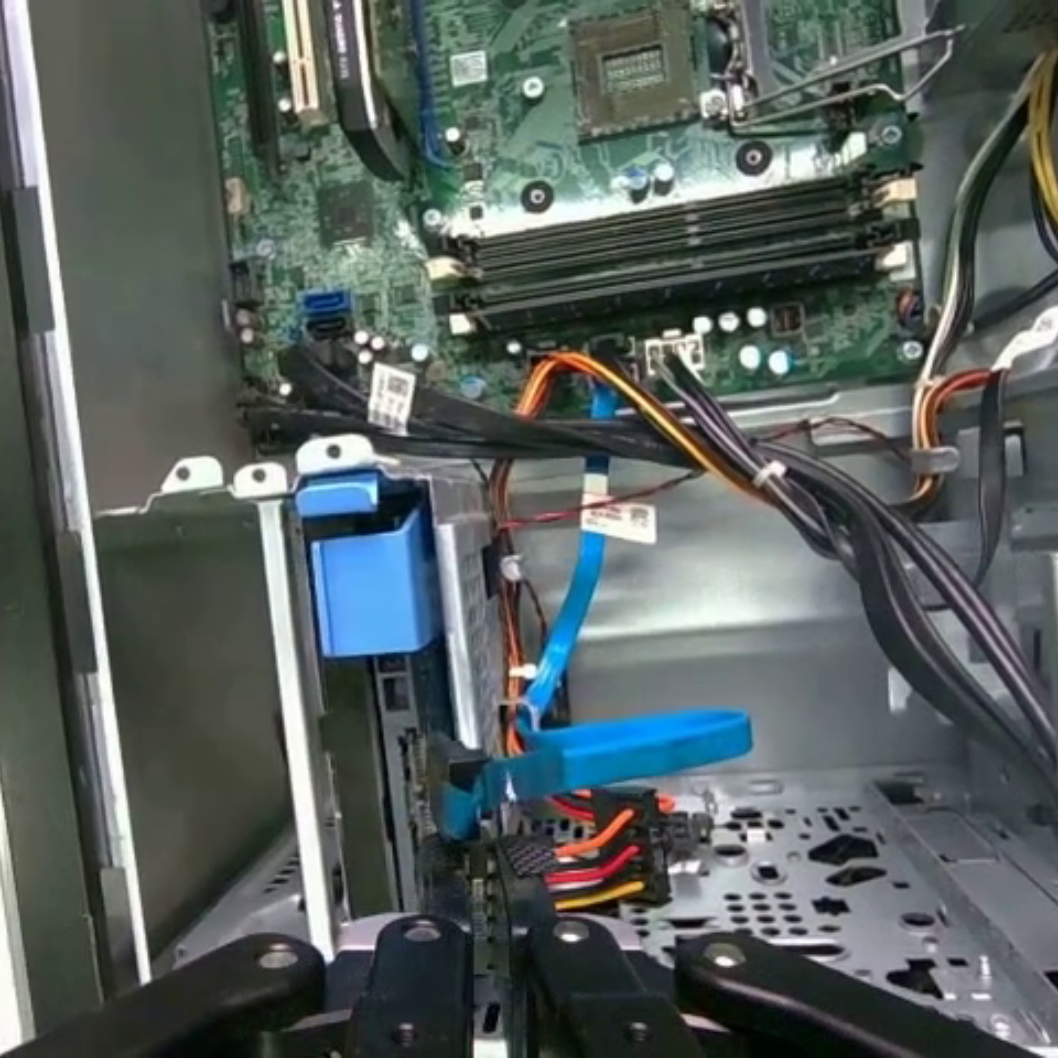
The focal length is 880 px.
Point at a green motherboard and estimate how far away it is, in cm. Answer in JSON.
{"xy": [585, 203], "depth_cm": 31.4}
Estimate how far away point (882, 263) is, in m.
0.28
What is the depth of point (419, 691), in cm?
19.7
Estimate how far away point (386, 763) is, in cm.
19.8
